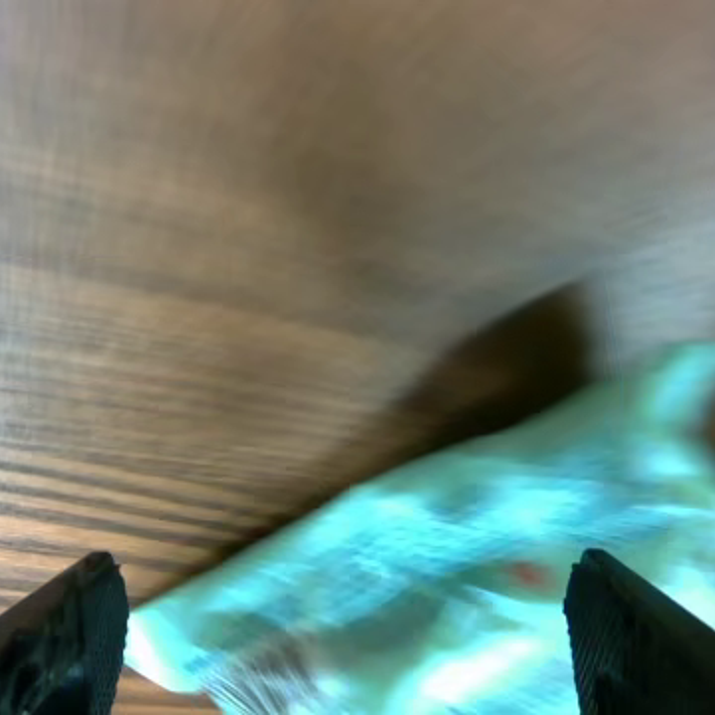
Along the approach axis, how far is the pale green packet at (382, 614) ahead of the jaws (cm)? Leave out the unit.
2.4
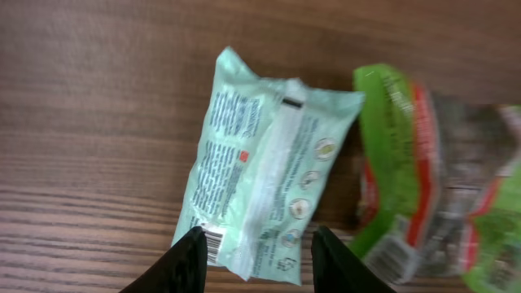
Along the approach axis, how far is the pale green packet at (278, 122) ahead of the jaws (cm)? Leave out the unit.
5.4
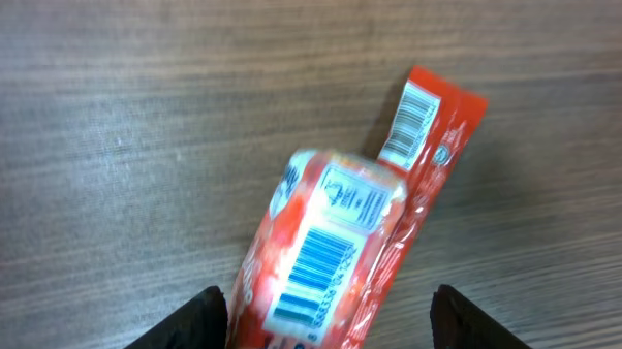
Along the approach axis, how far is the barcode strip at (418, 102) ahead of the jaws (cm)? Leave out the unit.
6.3
